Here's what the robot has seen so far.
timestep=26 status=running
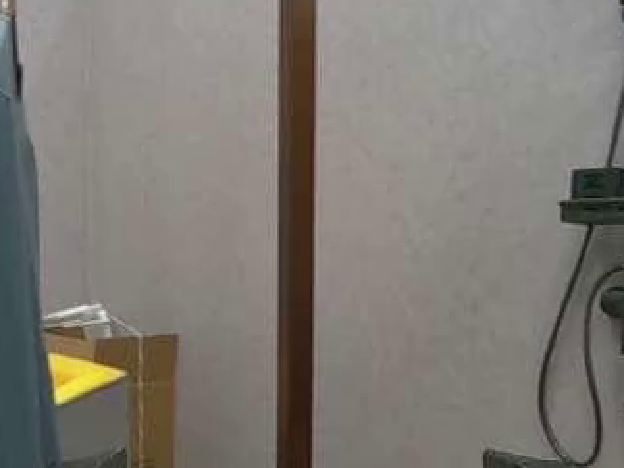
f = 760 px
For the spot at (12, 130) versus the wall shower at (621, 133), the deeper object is the wall shower at (621, 133).
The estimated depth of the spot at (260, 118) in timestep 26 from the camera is 214 cm.
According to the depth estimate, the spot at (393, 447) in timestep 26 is 177 cm from the camera.
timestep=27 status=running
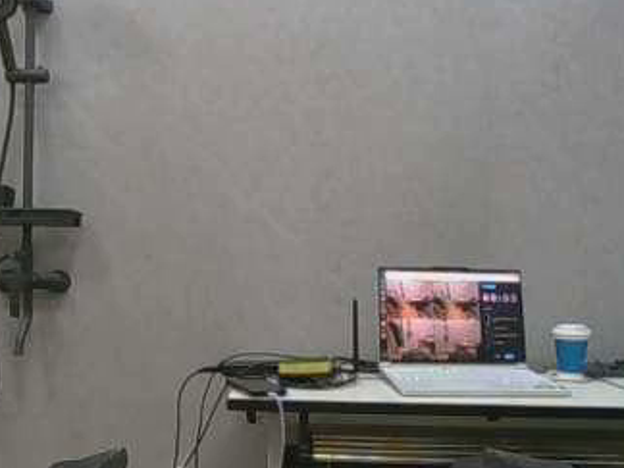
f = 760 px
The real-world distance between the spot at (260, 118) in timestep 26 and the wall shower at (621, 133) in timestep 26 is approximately 100 cm.
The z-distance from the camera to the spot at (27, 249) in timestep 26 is 60 cm.
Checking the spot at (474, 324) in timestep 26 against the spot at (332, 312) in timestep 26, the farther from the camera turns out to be the spot at (332, 312) in timestep 26.
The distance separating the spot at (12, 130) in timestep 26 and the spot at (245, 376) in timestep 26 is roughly 164 cm.
